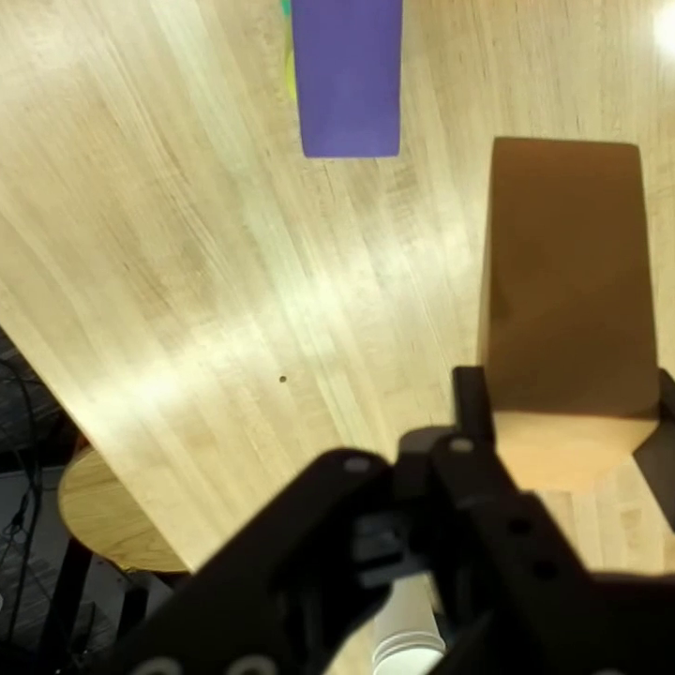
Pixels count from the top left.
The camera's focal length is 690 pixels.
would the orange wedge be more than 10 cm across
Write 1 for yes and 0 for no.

0

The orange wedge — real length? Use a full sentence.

The object referred to as the orange wedge is roughly 9.3 cm long.

